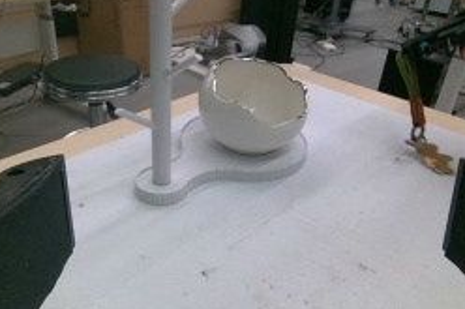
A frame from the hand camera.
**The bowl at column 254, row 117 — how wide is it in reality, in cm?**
Best guess: 13.4 cm.

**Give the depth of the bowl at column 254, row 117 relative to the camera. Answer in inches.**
About 17.9 in from the camera.

